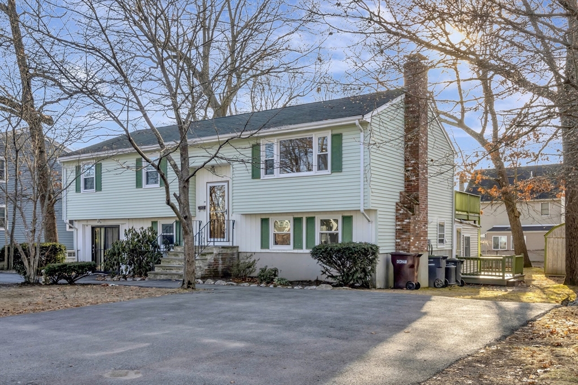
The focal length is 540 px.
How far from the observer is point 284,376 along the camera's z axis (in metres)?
5.75

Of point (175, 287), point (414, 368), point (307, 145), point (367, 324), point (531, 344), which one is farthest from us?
point (307, 145)

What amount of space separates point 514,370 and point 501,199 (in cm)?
2244

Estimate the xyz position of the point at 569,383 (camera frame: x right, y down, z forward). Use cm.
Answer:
(279, 190, 539)

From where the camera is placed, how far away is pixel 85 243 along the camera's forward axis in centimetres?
2361

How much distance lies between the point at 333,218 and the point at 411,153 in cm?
377

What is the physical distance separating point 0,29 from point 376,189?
11220 mm

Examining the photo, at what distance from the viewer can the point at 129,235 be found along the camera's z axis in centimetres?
2112

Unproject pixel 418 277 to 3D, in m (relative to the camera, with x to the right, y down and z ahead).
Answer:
(4.10, 2.70, 17.19)

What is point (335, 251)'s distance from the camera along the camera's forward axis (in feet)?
52.1

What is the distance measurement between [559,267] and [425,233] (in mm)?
7284

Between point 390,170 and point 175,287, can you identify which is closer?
point 175,287

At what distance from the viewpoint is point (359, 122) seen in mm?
16219

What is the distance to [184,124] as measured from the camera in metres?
13.1

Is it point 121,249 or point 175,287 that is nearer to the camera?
point 175,287

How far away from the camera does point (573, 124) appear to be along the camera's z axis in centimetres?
803

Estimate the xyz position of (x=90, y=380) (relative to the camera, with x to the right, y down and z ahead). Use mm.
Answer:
(-2093, 1977, 5707)

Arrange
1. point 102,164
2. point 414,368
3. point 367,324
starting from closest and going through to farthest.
point 414,368, point 367,324, point 102,164

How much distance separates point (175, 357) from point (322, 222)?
11482 millimetres

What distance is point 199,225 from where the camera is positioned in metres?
20.1

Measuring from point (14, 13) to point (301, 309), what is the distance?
10.2 meters

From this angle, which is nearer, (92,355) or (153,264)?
(92,355)

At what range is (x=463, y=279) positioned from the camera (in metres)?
19.2
